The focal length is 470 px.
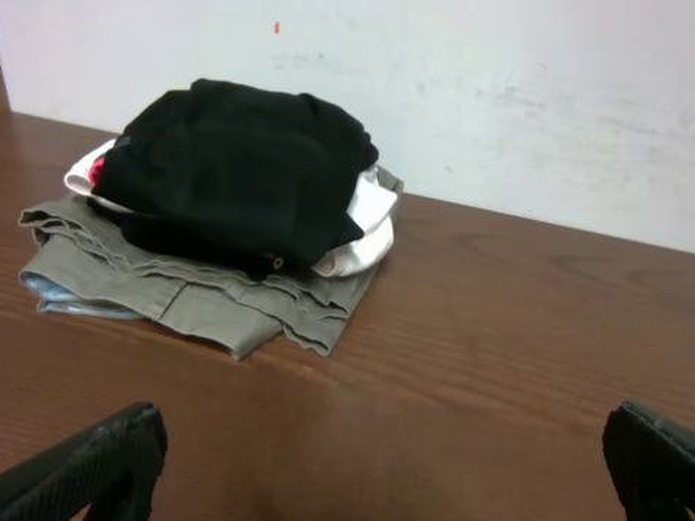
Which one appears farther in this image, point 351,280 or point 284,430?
point 351,280

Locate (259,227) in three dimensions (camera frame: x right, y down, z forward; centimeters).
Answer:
(-5.3, -2.0, 29.4)

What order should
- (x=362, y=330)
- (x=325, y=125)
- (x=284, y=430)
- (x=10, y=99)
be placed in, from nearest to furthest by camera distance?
(x=284, y=430) < (x=362, y=330) < (x=325, y=125) < (x=10, y=99)

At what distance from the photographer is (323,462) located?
27.3 centimetres

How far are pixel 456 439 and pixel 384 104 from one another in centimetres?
40.7

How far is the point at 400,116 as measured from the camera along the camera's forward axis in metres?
0.569

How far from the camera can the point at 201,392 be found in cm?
30.5

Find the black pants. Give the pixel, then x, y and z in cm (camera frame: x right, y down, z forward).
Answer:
[242, 165], at (-6.6, -6.1, 31.0)

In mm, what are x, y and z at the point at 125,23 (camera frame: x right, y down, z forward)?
(-265, -284, 586)

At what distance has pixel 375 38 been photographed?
1.752ft

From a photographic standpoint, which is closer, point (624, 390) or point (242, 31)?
point (624, 390)

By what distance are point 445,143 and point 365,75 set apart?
0.125 m

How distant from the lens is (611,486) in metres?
0.276

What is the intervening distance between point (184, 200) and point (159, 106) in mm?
165

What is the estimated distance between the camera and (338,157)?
0.379 m

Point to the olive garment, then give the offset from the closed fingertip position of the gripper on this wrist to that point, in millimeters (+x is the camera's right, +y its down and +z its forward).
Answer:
[183, 290], offset (-121, -13, 244)

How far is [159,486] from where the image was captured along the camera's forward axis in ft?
0.824

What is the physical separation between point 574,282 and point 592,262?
64 millimetres

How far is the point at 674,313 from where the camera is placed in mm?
450
